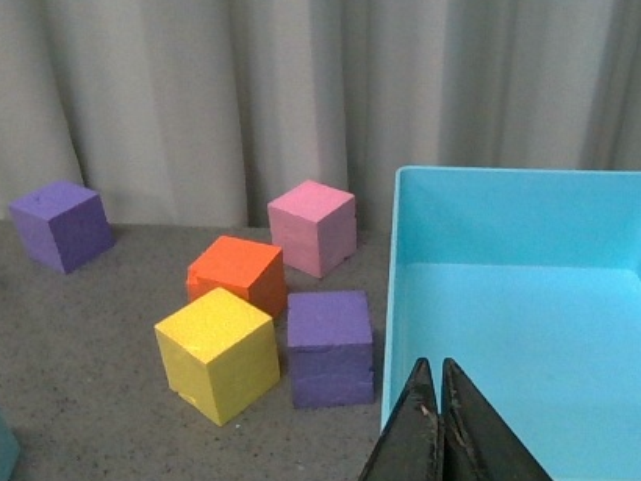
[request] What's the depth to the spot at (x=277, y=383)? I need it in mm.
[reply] 477 millimetres
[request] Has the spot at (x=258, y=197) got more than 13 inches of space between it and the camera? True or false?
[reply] true
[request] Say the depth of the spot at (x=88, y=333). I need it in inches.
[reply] 21.5 inches
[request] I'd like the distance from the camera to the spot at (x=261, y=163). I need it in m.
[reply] 0.672 metres
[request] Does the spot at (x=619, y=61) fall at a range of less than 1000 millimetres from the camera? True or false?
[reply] true
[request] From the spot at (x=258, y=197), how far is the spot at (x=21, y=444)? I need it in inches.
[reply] 13.5 inches
